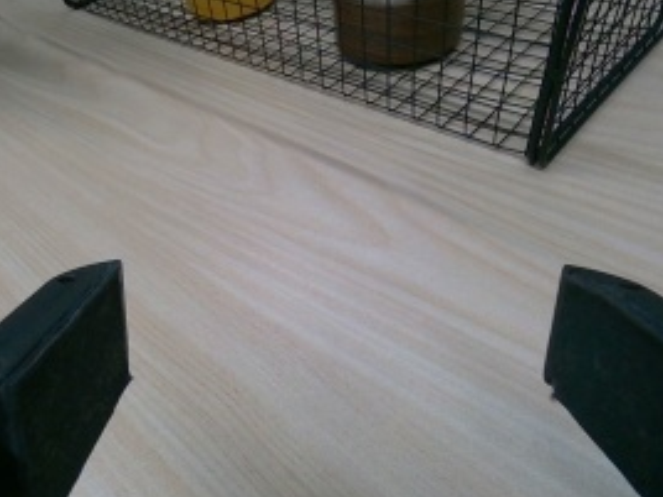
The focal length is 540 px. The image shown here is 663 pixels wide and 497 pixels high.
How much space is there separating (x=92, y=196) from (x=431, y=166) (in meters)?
0.147

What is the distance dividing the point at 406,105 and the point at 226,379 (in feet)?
0.526

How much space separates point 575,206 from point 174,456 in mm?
162

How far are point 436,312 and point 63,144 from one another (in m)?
0.204

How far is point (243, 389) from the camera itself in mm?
159

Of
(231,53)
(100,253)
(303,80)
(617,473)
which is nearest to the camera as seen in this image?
(617,473)

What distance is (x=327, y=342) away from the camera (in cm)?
16.9

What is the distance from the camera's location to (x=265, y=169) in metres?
0.234

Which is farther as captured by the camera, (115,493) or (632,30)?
(632,30)

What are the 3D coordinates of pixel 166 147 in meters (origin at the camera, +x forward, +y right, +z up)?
(0.252, -0.079, 0.049)

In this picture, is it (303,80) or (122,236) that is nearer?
(122,236)

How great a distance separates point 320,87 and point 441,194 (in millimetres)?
101

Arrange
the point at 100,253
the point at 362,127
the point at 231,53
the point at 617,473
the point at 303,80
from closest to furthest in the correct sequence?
the point at 617,473 < the point at 100,253 < the point at 362,127 < the point at 303,80 < the point at 231,53

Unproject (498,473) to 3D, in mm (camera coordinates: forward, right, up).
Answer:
(139, 42, -57)

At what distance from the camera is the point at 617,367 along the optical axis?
8.2 cm

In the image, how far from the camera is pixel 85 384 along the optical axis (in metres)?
0.076

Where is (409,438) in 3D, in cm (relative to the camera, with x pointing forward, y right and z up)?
(14.6, 2.1, -5.1)

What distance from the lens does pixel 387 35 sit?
265 millimetres

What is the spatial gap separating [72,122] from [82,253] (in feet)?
0.349

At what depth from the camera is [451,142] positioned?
0.237m

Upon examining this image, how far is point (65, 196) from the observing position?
0.232 metres

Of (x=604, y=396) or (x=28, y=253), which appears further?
(x=28, y=253)

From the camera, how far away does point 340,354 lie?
166 mm
